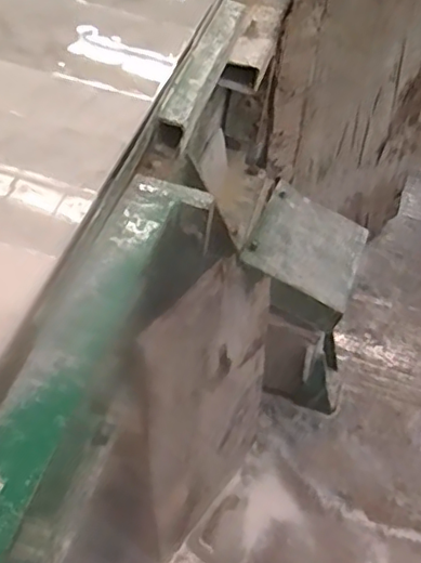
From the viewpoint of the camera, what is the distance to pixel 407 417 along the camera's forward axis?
55.45 inches

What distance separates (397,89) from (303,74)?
0.32 metres

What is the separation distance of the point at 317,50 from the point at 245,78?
257 mm

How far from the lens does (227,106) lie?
122.9 centimetres

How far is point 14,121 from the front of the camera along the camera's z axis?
760 mm

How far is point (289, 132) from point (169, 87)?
20.98 inches

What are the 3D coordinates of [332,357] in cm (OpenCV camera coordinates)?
(27.2, 16.9, 141.4)

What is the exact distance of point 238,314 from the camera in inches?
37.34

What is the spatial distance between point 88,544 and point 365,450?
1.927ft

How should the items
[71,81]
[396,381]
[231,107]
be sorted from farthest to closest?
[396,381] → [231,107] → [71,81]

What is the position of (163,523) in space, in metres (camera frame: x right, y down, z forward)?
(-0.077, 0.401, 1.072)

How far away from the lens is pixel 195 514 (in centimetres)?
117.1

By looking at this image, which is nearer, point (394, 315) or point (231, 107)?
point (231, 107)

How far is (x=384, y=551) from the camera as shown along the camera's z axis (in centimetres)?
122.2

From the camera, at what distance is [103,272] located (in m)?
0.67

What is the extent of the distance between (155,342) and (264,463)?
0.61m

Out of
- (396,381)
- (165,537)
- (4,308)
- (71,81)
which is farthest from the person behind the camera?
(396,381)

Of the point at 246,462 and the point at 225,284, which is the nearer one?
the point at 225,284

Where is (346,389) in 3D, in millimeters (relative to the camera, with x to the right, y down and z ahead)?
(309, 243, 1439)

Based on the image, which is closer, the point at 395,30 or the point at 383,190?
the point at 395,30

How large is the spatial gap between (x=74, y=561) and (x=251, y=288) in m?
0.58

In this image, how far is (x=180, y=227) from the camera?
2.467 ft

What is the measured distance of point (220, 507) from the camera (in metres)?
1.25
